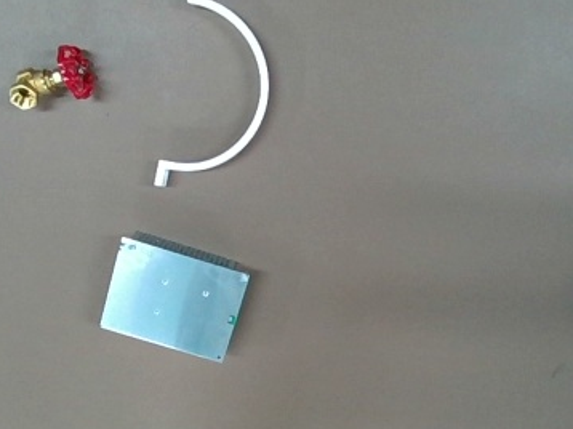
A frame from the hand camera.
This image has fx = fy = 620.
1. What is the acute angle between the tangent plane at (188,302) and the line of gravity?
About 90°
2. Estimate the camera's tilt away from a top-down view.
About 11°
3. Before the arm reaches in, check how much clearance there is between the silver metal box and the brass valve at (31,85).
About 15cm
